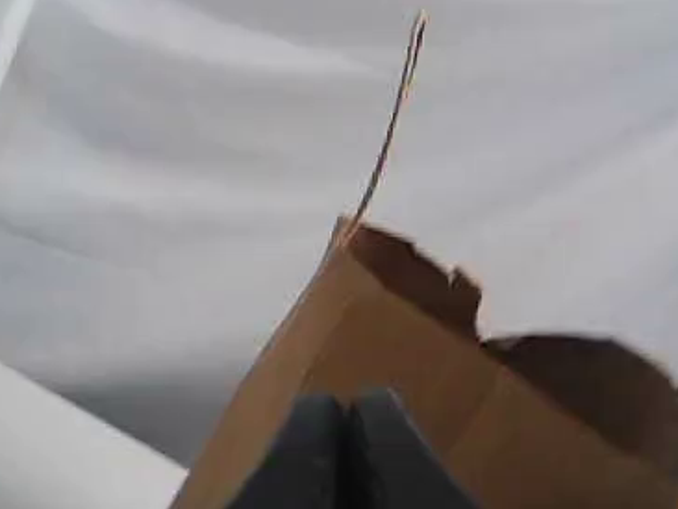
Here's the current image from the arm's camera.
**Next: pixel <6, 293> or pixel <541, 465>, which is closer to the camera?
(A) pixel <6, 293>
(B) pixel <541, 465>**
B

**how far apart pixel <6, 293> and pixel <449, 121>
(A) 43.5 centimetres
(B) 24.7 centimetres**
A

**Compute the depth of pixel <247, 260> in camera coordinates.
(A) 144.7 centimetres
(B) 30.3 centimetres
(C) 51.0 centimetres
(D) 85.9 centimetres**
D

**What is the distance between the camera and pixel <82, 184>?
(A) 46.7 centimetres
(B) 84.5 centimetres**
B

**Quick check: how far is pixel <541, 465> from pixel <662, 8>?
(A) 36.5 centimetres
(B) 12.3 centimetres
(C) 21.2 centimetres
(D) 62.7 centimetres**
D

**How far back from the lens is pixel <449, 121>?
(A) 163.8 centimetres
(B) 324.0 centimetres
(C) 640.8 centimetres
(D) 82.8 centimetres**
D

**What distance separates pixel <662, 8> from the camera?
(A) 17.3 centimetres
(B) 80.7 centimetres
(C) 37.3 centimetres**
B

